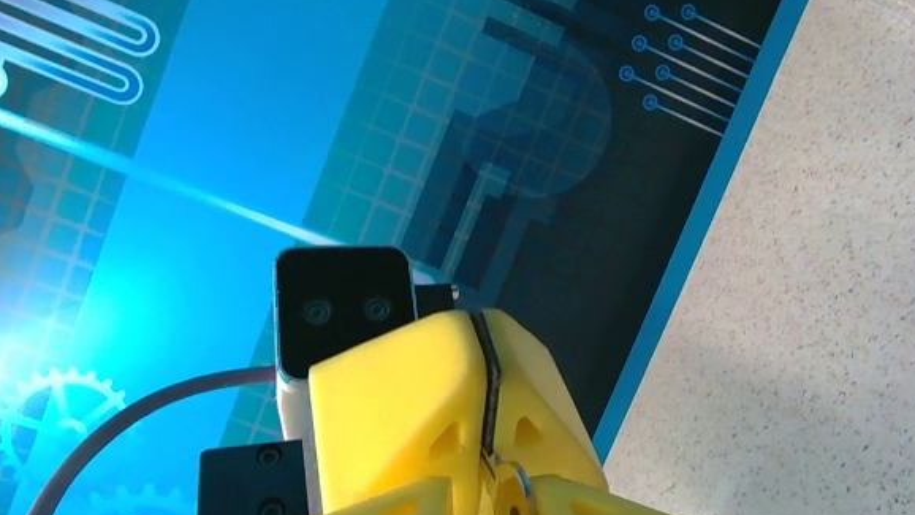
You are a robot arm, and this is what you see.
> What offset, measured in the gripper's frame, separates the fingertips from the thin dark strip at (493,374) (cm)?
right 0.0 / up 1.6 / forward 1.1
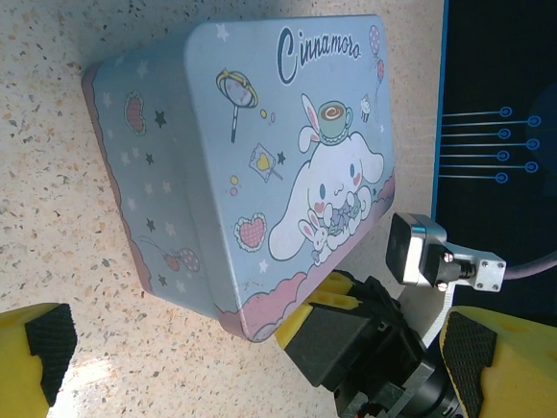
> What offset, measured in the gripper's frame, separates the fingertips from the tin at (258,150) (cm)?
right 0.1 / up 1.8 / forward 7.1
